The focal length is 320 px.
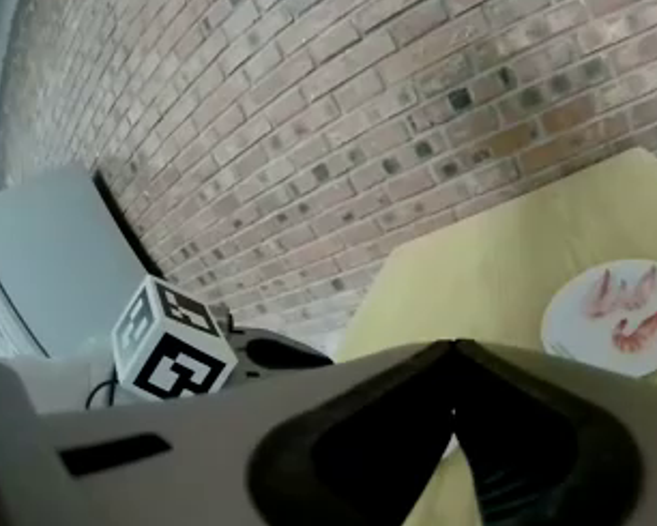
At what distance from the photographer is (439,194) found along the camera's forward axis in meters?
0.674

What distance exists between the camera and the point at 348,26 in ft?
1.823

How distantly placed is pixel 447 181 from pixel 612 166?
1.138ft

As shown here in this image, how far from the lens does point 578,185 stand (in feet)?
1.481

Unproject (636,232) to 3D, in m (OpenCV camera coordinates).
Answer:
(0.372, -0.016, 0.281)

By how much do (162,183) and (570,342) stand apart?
1218mm

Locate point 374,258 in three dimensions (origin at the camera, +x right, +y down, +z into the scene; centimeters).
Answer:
(11.8, -1.0, 86.1)

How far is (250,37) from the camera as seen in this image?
2.211 ft

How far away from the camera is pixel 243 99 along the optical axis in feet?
2.543

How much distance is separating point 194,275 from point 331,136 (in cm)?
86.2

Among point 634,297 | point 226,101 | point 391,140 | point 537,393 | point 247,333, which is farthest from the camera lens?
point 226,101

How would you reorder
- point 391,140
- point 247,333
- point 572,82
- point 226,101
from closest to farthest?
point 247,333, point 572,82, point 391,140, point 226,101

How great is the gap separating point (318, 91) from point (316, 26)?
0.140m

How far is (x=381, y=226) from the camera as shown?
794 mm

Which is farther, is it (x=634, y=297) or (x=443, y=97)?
(x=443, y=97)

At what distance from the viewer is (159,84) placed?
2.929 feet

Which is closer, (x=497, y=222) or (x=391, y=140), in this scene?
(x=497, y=222)

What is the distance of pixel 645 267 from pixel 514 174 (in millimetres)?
395

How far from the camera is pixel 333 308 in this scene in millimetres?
1047

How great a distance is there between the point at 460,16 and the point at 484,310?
521 millimetres

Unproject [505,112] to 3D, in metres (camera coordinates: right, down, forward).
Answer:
(0.327, -0.284, 0.505)

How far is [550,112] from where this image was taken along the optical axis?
18.13 inches
